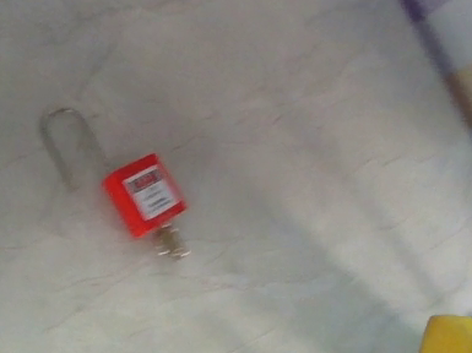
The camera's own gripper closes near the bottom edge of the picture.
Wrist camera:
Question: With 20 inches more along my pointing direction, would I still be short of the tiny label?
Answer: no

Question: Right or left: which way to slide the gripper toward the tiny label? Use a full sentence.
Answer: The side of the gripper that the tiny label is on is the left.

